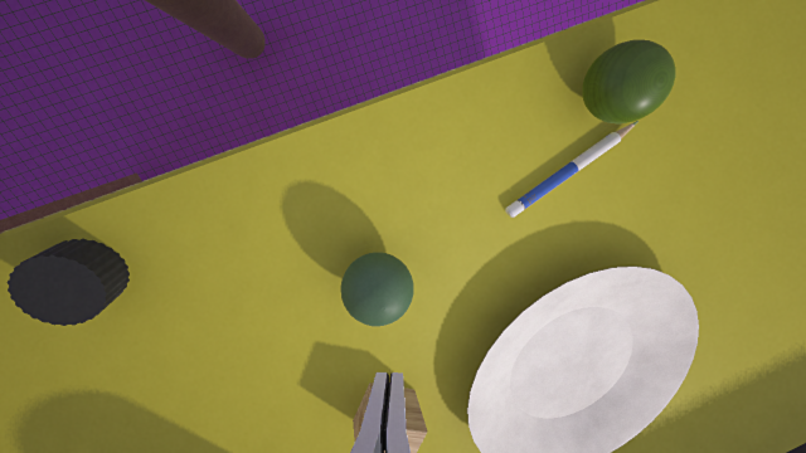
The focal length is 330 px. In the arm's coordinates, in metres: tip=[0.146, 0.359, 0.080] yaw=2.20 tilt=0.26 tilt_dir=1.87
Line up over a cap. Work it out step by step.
Cap: at (68, 282)
Going straight down, the gripper lands at: (374, 318)
Error right in the picture ≈ -0.133 m
Error up in the picture ≈ 0.029 m
Picture right, in the arm's axes = (cos(yaw), sin(yaw)) = (cos(2.20), sin(2.20)) = (-0.589, 0.808)
Picture up, in the arm's axes = (-sin(yaw), cos(yaw)) = (-0.808, -0.589)
Move = error right * picture right + error up * picture up = -0.133 * (-0.589, 0.808) + 0.029 * (-0.808, -0.589) = (0.055, -0.125) m
Goal = tip + move = (0.146, 0.359) + (0.055, -0.125) = (0.201, 0.234) m
Distance to move = sqrt(0.055^2 + (-0.125)^2) = 0.137 m
Lined up before the move (within 0.02 m)? 0.137 >= 0.02, so no
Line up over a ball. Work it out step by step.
Ball: at (377, 288)
Going straight down, the gripper lands at: (374, 318)
Error right in the picture ≈ 0.002 m
Error up in the picture ≈ 0.016 m
Picture right, in the arm's axes = (cos(yaw), sin(yaw)) = (cos(2.20), sin(2.20)) = (-0.589, 0.808)
Picture up, in the arm's axes = (-sin(yaw), cos(yaw)) = (-0.808, -0.589)
Move = error right * picture right + error up * picture up = 0.002 * (-0.589, 0.808) + 0.016 * (-0.808, -0.589) = (-0.014, -0.008) m
Goal = tip + move = (0.146, 0.359) + (-0.014, -0.008) = (0.132, 0.351) m
Distance to move = sqrt((-0.014)^2 + (-0.008)^2) = 0.016 m
Lined up before the move (within 0.02 m)? 0.016 < 0.02, so yes
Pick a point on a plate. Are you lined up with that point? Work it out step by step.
Plate: at (586, 365)
Going straight down, the gripper lands at: (374, 318)
Error right in the picture ≈ 0.169 m
Error up in the picture ≈ -0.099 m
Picture right, in the arm's axes = (cos(yaw), sin(yaw)) = (cos(2.20), sin(2.20)) = (-0.589, 0.808)
Picture up, in the arm's axes = (-sin(yaw), cos(yaw)) = (-0.808, -0.589)
Move = error right * picture right + error up * picture up = 0.169 * (-0.589, 0.808) + (-0.099) * (-0.808, -0.589) = (-0.020, 0.195) m
Goal = tip + move = (0.146, 0.359) + (-0.020, 0.195) = (0.126, 0.554) m
Distance to move = sqrt((-0.020)^2 + 0.195^2) = 0.196 m
Lined up (within 0.02 m)? 0.196 >= 0.02, so no
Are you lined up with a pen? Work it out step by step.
Pen: at (567, 171)
Going straight down, the gripper lands at: (374, 318)
Error right in the picture ≈ 0.124 m
Error up in the picture ≈ 0.061 m
Picture right, in the arm's axes = (cos(yaw), sin(yaw)) = (cos(2.20), sin(2.20)) = (-0.589, 0.808)
Picture up, in the arm's axes = (-sin(yaw), cos(yaw)) = (-0.808, -0.589)
Move = error right * picture right + error up * picture up = 0.124 * (-0.589, 0.808) + 0.061 * (-0.808, -0.589) = (-0.122, 0.064) m
Goal = tip + move = (0.146, 0.359) + (-0.122, 0.064) = (0.024, 0.423) m
Distance to move = sqrt((-0.122)^2 + 0.064^2) = 0.138 m
Lined up (within 0.02 m)? 0.138 >= 0.02, so no
